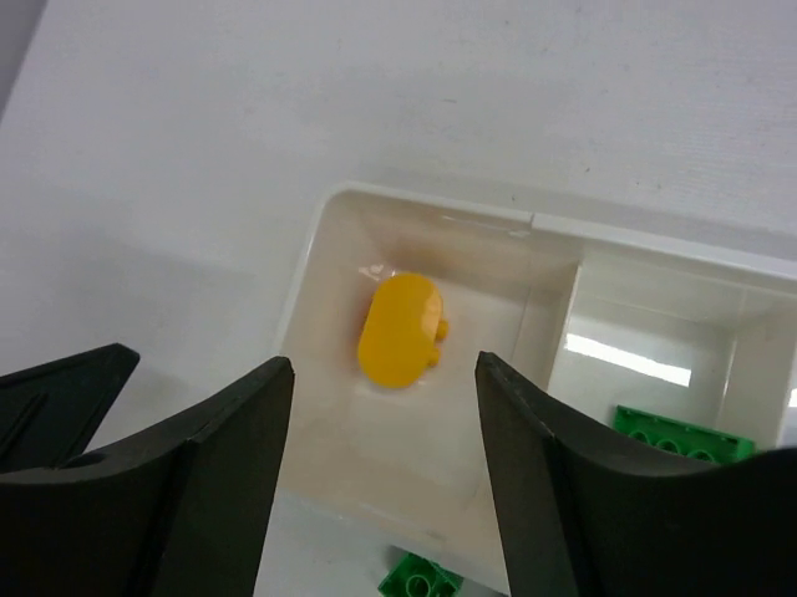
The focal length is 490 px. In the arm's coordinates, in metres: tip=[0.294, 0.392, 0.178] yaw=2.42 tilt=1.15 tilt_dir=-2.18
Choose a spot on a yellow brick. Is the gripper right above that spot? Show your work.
Yellow brick: at (399, 331)
Going straight down, the gripper lands at: (458, 396)
Error right in the image ~ -0.025 m
Error up in the image ~ 0.034 m
Image right, in the arm's axes = (cos(yaw), sin(yaw)) = (cos(2.42), sin(2.42)) = (-0.751, 0.661)
Image up, in the arm's axes = (-sin(yaw), cos(yaw)) = (-0.661, -0.751)
Move = error right * image right + error up * image up = -0.025 * (-0.751, 0.661) + 0.034 * (-0.661, -0.751) = (-0.004, -0.042) m
Goal = tip + move = (0.294, 0.392) + (-0.004, -0.042) = (0.290, 0.350) m
Distance to move = sqrt((-0.004)**2 + (-0.042)**2) = 0.042 m
Lined up (within 0.02 m)? 0.042 >= 0.02, so no
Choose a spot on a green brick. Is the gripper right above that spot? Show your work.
Green brick: at (679, 433)
Going straight down, the gripper lands at: (458, 396)
Error right in the image ~ 0.108 m
Error up in the image ~ -0.022 m
Image right, in the arm's axes = (cos(yaw), sin(yaw)) = (cos(2.42), sin(2.42)) = (-0.751, 0.661)
Image up, in the arm's axes = (-sin(yaw), cos(yaw)) = (-0.661, -0.751)
Move = error right * image right + error up * image up = 0.108 * (-0.751, 0.661) + (-0.022) * (-0.661, -0.751) = (-0.067, 0.088) m
Goal = tip + move = (0.294, 0.392) + (-0.067, 0.088) = (0.227, 0.480) m
Distance to move = sqrt((-0.067)**2 + 0.088**2) = 0.111 m
Lined up (within 0.02 m)? 0.111 >= 0.02, so no
